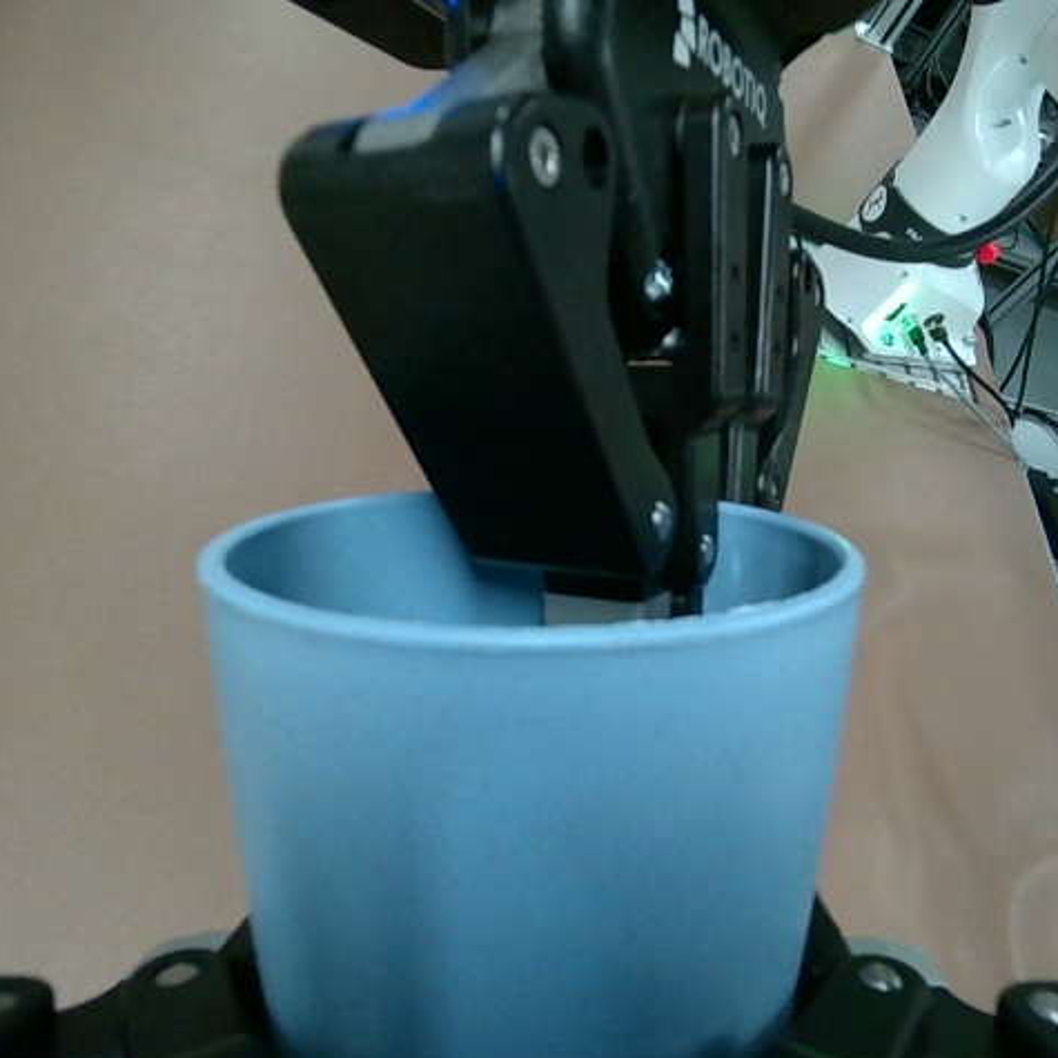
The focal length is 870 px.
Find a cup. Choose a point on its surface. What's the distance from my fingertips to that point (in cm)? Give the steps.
Where the fingertips would meet: at (554, 870), depth ≈ 16.4 cm
Cup: at (529, 840), depth ≈ 8.5 cm
Forward = object depth − fingertip depth = 8.5 − 16.4 = -7.9 cm
Right of the fingertips ≈ 0.3 cm
Down from the fingertips ≈ -3.3 cm
Distance = √(forward² + right² + down²) = √((-7.9)² + 0.3² + (-3.3)²) = 8.6 cm
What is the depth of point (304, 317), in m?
0.71
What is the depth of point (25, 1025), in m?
0.10
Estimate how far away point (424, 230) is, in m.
0.10
